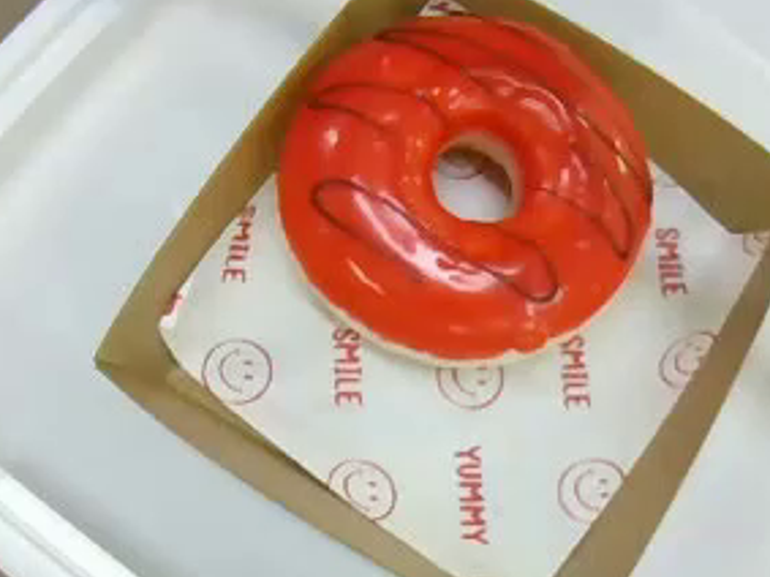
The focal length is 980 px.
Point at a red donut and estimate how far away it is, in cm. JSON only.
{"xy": [450, 289], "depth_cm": 22.5}
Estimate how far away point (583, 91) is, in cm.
23.2
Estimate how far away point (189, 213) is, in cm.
22.0
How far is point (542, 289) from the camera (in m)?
0.229
